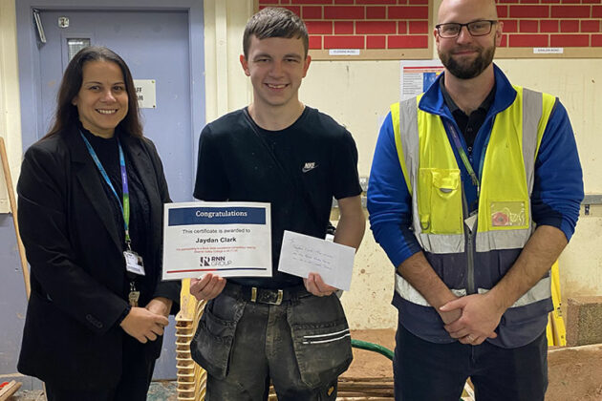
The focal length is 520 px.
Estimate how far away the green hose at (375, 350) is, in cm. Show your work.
Opposite edges: (351, 341), (393, 355)
Real size: about 21.4 cm
Size in pixels = sqrt((393 - 351)^2 + (355 - 341)^2) = 44 px
Depth = focal length * real size / size in pixels = 520 * 21.4 / 44 = 252.9 cm
